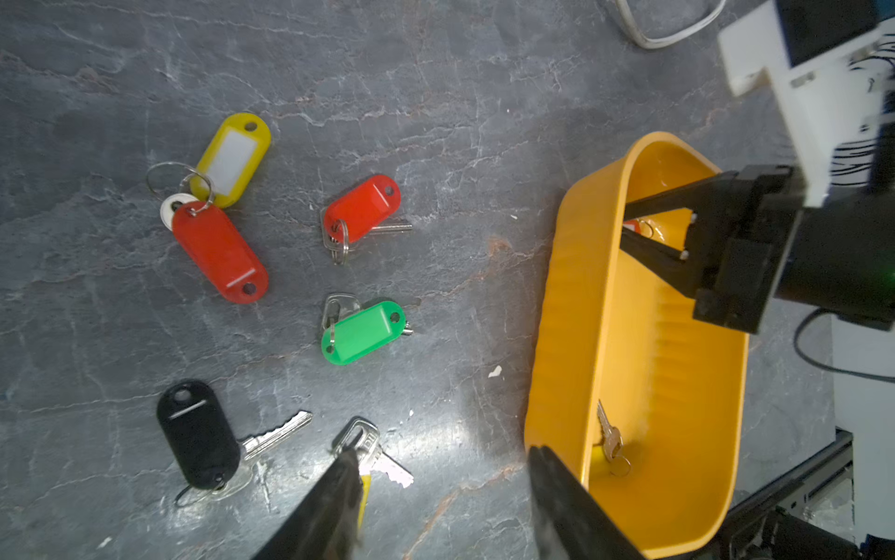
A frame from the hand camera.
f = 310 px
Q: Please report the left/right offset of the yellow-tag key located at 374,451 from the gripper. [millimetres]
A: Left by 41 mm.
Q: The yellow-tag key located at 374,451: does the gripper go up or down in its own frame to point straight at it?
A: Down.
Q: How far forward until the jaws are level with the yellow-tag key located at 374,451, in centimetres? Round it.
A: ~6 cm.
